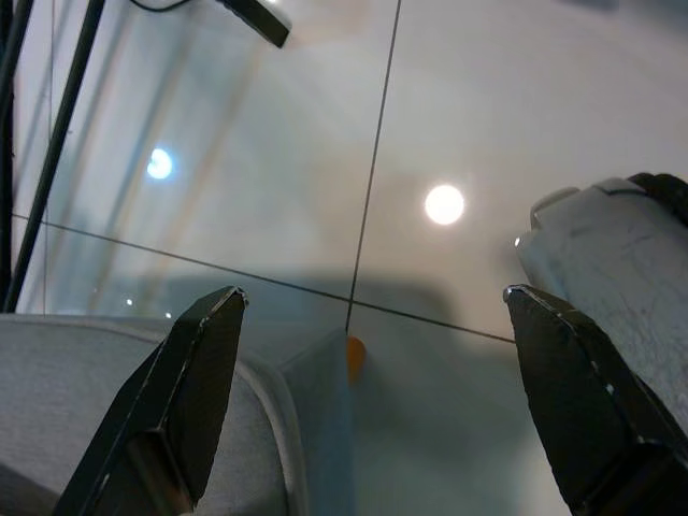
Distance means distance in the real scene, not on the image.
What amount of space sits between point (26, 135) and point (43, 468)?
77.6 cm

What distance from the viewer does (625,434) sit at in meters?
0.07

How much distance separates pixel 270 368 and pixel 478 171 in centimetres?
38.2

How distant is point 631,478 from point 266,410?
15.3cm

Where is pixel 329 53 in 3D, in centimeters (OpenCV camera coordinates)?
(-2.4, -27.1, 57.8)

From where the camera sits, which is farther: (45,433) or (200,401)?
(45,433)

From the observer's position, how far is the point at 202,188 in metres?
0.66

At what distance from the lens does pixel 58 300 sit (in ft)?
2.56

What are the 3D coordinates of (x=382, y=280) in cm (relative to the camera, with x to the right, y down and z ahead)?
(4.3, 2.8, 55.2)

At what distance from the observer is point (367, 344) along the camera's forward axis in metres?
0.56

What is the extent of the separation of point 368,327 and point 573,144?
0.31 m

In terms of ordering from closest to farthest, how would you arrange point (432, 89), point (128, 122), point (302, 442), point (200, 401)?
point (200, 401), point (302, 442), point (432, 89), point (128, 122)

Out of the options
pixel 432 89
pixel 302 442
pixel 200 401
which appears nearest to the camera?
pixel 200 401

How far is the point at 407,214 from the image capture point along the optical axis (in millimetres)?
539

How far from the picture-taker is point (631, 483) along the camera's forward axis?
6.7cm

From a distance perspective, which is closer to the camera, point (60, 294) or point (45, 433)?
point (45, 433)

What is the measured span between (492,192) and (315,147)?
237mm

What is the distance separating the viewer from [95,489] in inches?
2.41

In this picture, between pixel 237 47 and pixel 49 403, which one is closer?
pixel 49 403

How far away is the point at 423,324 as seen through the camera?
53.1 centimetres

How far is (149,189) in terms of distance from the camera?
2.315ft

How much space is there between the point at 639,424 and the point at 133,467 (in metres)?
0.08

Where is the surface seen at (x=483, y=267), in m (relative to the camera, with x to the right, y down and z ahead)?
(0.156, 0.011, 0.502)
